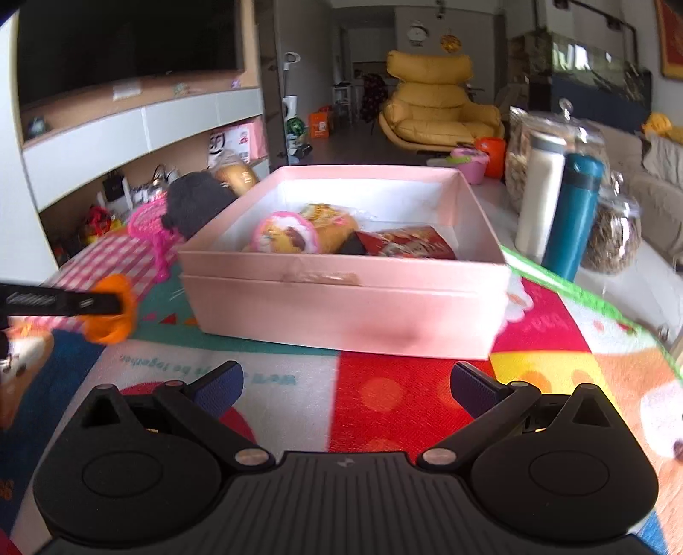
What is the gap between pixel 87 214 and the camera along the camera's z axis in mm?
909

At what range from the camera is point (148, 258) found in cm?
31.8

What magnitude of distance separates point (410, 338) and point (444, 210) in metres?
0.194

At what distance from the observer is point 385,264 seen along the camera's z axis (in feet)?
0.516

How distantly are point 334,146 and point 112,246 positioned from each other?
3255mm

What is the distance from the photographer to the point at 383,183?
316 millimetres

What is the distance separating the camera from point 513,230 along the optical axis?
0.597 m

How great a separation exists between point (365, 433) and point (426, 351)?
6.1cm

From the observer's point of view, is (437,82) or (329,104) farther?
(329,104)

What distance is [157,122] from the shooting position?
1.008m

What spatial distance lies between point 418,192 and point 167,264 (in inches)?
10.86

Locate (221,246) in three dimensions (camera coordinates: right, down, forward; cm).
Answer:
(-9.5, -3.2, 22.6)

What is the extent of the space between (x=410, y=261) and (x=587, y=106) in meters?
2.287

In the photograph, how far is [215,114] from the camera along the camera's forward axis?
1398 millimetres

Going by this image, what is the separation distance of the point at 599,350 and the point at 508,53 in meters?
5.156

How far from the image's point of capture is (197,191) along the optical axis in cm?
28.1

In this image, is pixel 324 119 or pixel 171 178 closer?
pixel 171 178

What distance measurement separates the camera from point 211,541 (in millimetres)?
31

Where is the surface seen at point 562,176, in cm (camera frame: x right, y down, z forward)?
(29.9, -15.6, 34.7)

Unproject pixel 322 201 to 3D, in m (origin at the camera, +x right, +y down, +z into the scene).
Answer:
(-0.027, -0.094, 0.335)

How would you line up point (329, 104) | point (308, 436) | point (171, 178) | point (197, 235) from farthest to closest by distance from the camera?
point (329, 104) → point (171, 178) → point (197, 235) → point (308, 436)

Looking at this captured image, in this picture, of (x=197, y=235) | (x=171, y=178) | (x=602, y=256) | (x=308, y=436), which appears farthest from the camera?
(x=171, y=178)

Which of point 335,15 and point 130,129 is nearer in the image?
point 130,129
